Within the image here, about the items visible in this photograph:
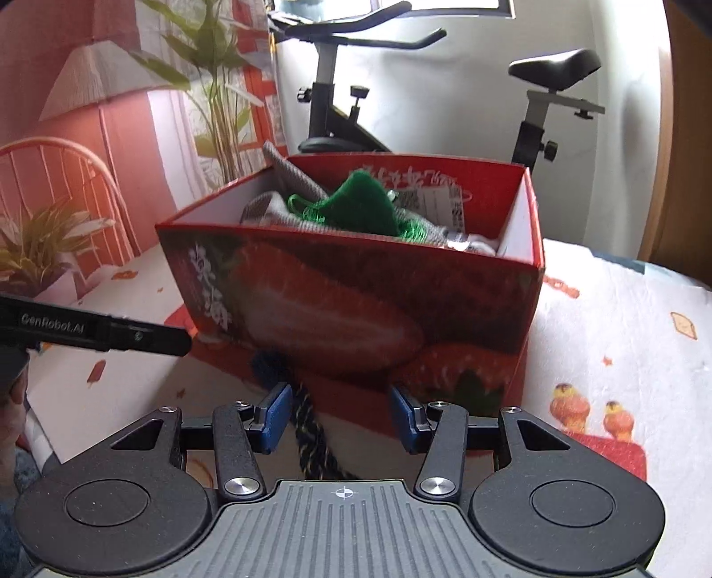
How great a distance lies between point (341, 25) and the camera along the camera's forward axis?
1.604 ft

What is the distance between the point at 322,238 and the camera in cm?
18.3

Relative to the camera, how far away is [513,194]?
30.5 centimetres

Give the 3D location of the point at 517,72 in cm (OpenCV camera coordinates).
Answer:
(41.8, -56.2, 54.5)

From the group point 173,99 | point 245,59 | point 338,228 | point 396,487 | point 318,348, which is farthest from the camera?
point 245,59

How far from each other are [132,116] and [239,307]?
495 millimetres

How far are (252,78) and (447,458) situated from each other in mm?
883

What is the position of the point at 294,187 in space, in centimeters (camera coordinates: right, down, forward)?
(-5.2, -14.1, 35.9)

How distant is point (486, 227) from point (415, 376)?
8.63 inches

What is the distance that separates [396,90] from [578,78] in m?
0.670

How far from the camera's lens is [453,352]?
188 mm

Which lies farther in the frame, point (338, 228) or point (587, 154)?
point (587, 154)

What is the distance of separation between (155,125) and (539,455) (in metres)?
0.708

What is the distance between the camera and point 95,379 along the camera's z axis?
0.952 ft

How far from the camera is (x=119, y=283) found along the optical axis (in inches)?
18.22

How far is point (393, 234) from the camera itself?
0.923 feet

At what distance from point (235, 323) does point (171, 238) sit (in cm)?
9.6

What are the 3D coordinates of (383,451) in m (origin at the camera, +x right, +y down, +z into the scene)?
(0.029, 0.094, 0.208)

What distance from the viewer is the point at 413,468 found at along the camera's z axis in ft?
0.636

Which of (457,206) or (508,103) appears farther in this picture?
(508,103)

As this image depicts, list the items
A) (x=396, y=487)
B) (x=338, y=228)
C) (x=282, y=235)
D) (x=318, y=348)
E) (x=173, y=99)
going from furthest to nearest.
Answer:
1. (x=173, y=99)
2. (x=338, y=228)
3. (x=318, y=348)
4. (x=282, y=235)
5. (x=396, y=487)

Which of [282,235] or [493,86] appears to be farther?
[493,86]

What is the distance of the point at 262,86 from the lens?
694 mm
